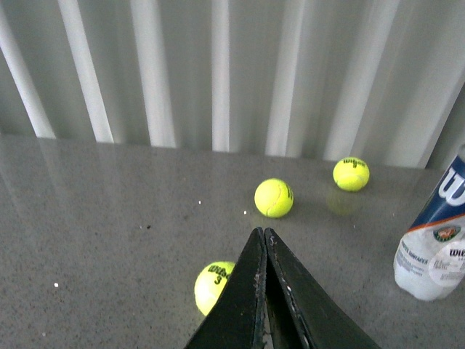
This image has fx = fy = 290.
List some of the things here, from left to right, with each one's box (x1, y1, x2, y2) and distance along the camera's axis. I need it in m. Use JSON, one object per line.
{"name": "yellow tennis ball", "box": [194, 262, 235, 316], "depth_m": 0.329}
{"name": "yellow tennis ball", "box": [254, 178, 294, 218], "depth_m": 0.486}
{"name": "yellow tennis ball", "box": [333, 157, 370, 191], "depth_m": 0.569}
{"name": "tennis ball can", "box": [394, 145, 465, 301], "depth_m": 0.355}

